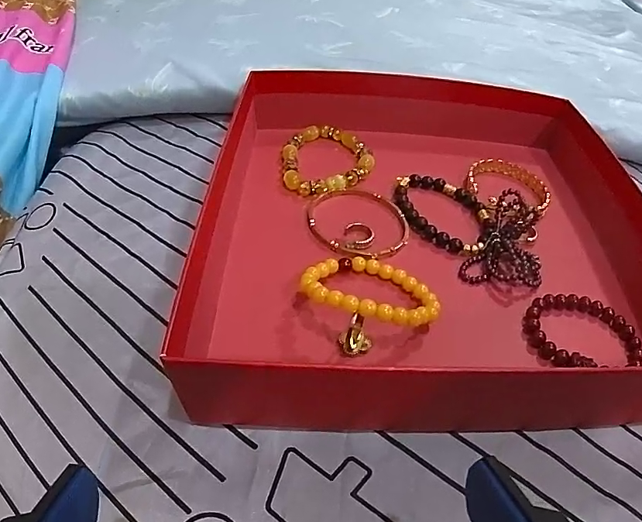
**Question:** How much farther off is point (333,25) than point (490,177)? (Unit: cm)
**Answer:** 11.7

**Question:** Between point (490,177) and point (266,97), what's the distance? (Unit: cm)
**Answer:** 16.4

**Question:** How far is point (269,514) from me, looking through this camera? (Unit: cm)
**Answer:** 15.7

**Question:** Estimate how far point (333,25) lies from point (211,11) in the physical scene. (Unit: cm)
**Answer:** 14.2

**Question:** Which is nearer to us in this shot, point (593,181) or point (211,11)?
**Answer:** point (593,181)

